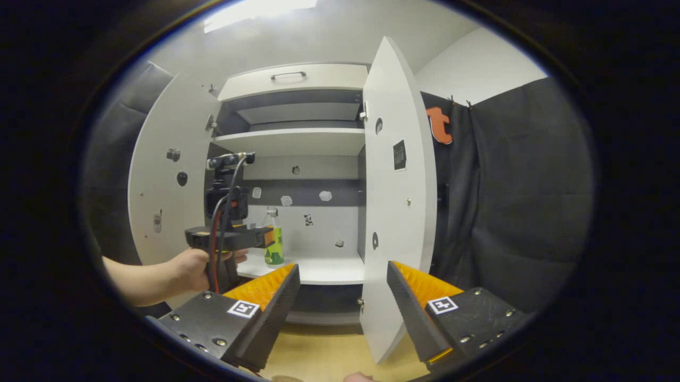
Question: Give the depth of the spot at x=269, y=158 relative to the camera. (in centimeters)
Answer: 69.5 cm.

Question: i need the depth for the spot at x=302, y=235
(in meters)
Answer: 0.710 m.

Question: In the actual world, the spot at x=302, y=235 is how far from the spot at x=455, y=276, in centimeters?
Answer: 114.9 cm.

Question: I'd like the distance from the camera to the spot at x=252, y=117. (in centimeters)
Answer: 62.4 cm.

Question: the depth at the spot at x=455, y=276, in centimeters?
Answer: 91.9 cm.

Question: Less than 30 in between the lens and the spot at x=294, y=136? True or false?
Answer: True.

